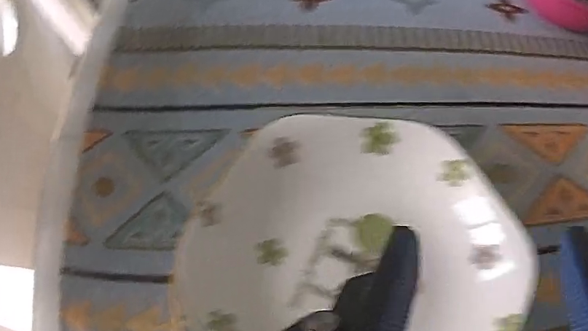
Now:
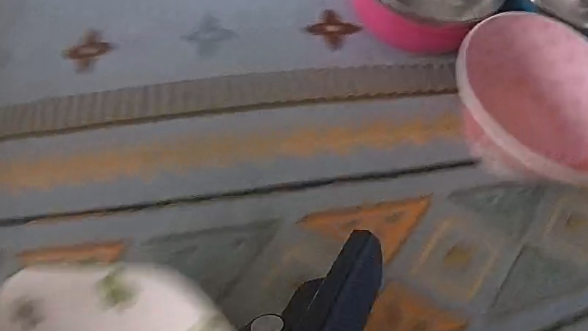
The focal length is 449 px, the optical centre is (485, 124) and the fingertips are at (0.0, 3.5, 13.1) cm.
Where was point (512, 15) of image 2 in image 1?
out of view
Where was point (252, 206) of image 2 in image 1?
[462, 114]
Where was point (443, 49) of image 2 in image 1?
[587, 27]
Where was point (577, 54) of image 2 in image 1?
out of view
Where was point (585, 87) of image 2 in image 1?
out of view
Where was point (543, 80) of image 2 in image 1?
out of view
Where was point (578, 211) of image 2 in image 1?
out of view
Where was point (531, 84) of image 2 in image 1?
out of view
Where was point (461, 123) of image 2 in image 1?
out of view
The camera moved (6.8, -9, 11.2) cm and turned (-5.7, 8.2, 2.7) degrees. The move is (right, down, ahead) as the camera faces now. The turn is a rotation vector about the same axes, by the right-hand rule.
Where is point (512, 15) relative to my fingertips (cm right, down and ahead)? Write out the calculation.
Same point in image 1: out of view, so can't triangulate
Estimated depth: about 32.0 cm
Right of the camera: about 2.0 cm
Down from the camera: about -7.9 cm
Offset = (right, down, depth) - fingertips = (2.0, -7.9, 32.0) - (0.0, 3.5, 13.1) = (2.0, -11.4, 18.9) cm
If I closed now, would that point be between the fingertips? no
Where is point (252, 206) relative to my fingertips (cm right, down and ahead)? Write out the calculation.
Same point in image 1: (462, 114)
Lens distortion: too large to triangulate
Estimated depth: about 23.8 cm
Right of the camera: about -13.9 cm
Down from the camera: about 4.9 cm
Offset = (right, down, depth) - fingertips = (-13.9, 4.9, 23.8) - (0.0, 3.5, 13.1) = (-13.9, 1.4, 10.7) cm
If I closed now, would that point be between the fingertips? no
